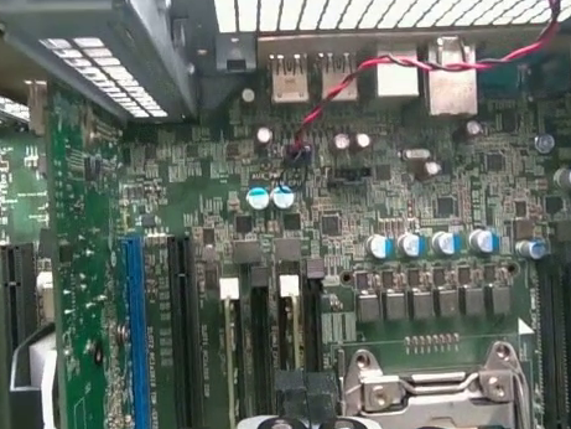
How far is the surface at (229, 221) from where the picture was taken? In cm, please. About 19.0 cm
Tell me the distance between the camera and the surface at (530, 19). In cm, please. About 15.6 cm
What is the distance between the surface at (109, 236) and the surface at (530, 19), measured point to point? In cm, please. About 15.1 cm
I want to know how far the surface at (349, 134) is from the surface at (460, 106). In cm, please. About 4.1 cm
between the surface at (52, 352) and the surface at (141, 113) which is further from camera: The surface at (141, 113)
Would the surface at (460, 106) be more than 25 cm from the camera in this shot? No
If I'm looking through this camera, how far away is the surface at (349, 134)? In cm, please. About 18.6 cm
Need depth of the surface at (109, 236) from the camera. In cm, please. About 15.6 cm
